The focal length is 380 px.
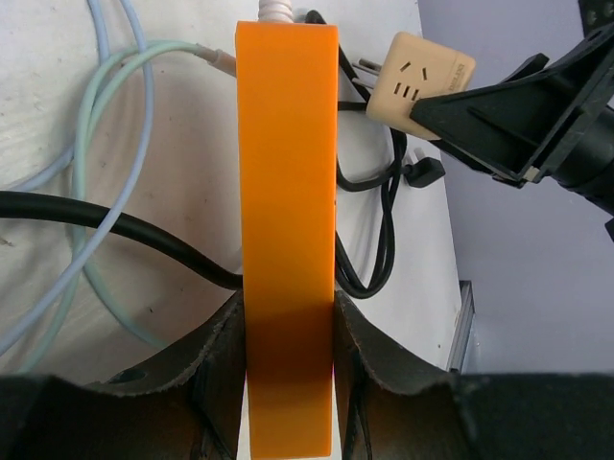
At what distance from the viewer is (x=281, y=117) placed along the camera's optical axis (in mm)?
112

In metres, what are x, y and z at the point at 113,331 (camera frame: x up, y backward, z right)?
(-0.035, -0.132, -0.071)

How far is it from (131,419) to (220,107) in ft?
0.514

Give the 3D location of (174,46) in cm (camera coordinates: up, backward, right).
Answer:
(7.4, -14.7, -5.5)

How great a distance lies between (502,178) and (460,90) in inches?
2.98

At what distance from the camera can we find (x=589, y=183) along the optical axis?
0.260 m

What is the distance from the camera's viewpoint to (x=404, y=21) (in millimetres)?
423

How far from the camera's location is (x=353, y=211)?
299 mm

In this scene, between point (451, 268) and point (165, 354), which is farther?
point (451, 268)

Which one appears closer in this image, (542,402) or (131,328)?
(542,402)

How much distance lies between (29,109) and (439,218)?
0.519 m

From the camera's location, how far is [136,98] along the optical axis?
0.462 feet

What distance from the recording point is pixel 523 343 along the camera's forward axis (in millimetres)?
732

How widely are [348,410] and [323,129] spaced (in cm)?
7.8

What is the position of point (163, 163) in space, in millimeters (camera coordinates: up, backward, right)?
(28, -151, -61)

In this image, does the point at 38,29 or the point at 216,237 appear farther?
the point at 216,237

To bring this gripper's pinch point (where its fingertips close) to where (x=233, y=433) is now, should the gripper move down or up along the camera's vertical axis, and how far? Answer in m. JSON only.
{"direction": "down", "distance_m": 0.030}

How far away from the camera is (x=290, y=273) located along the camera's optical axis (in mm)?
123

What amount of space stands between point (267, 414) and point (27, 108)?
12.6 cm

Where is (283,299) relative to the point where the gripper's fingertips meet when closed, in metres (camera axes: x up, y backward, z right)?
(0.002, 0.023, -0.002)

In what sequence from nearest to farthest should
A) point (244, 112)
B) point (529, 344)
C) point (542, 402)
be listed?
point (542, 402) → point (244, 112) → point (529, 344)

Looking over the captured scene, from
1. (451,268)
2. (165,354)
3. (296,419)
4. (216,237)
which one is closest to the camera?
(165,354)

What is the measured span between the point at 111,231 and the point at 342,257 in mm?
160

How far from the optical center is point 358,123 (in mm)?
308

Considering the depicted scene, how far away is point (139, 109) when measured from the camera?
0.142m

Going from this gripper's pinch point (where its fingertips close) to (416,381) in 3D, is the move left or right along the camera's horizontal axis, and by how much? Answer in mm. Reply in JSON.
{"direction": "right", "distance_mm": 26}

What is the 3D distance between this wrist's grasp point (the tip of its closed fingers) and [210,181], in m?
0.066
